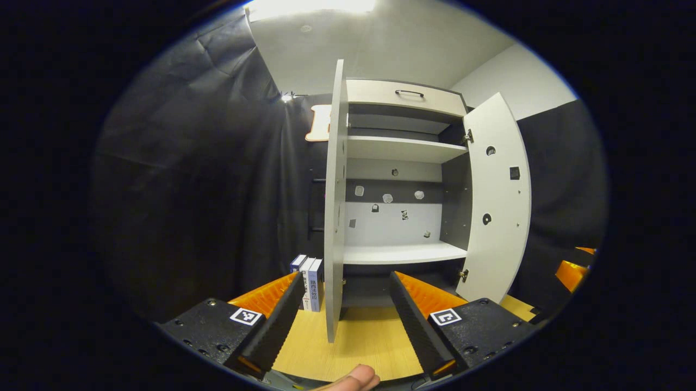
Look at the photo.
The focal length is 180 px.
Between the spot at (372,114) and the spot at (255,164), which is at greater depth?

The spot at (255,164).

Measure how far the spot at (275,203) and the spot at (206,172) are from each other. Report lengths in meters.

0.532 m.

what is distance between the spot at (448,311) and the spot at (393,229)
Report lengths in meters.

0.766 m.

Tell me how far it is between the spot at (255,164) and the spot at (401,197). Report lengths in meters.

0.718 m.

Range to the spot at (401,197) (meters)?

0.802 m.

Is the spot at (448,311) less than 0.2 m away from where the picture was taken? (Y/N)

Y.

Find the distance between the spot at (206,172) and the camera. Report lengths in meters.

0.407 m.

Where along the depth axis is the spot at (393,229), counting from the camera (meters)?

0.804 m.

